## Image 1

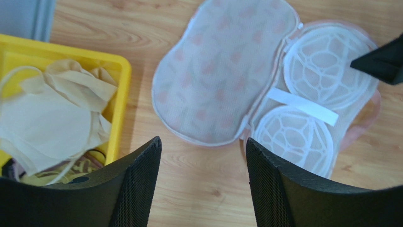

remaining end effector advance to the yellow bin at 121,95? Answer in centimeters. 14.1
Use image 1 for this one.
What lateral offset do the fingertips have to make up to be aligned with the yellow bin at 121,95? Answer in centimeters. left by 12.7
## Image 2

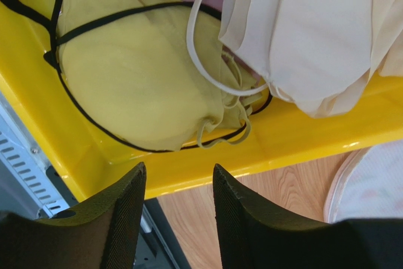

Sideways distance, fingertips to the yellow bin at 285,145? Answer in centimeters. right by 9.5
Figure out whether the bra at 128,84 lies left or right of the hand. left
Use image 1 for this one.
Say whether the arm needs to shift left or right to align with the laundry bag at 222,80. right
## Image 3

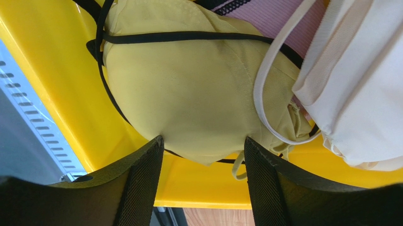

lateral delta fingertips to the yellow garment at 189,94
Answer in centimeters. left by 0.9
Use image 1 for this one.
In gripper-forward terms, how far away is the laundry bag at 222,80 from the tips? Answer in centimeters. 21.4
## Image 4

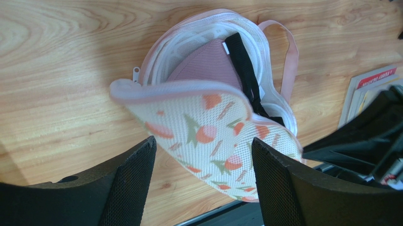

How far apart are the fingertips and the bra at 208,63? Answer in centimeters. 13.9
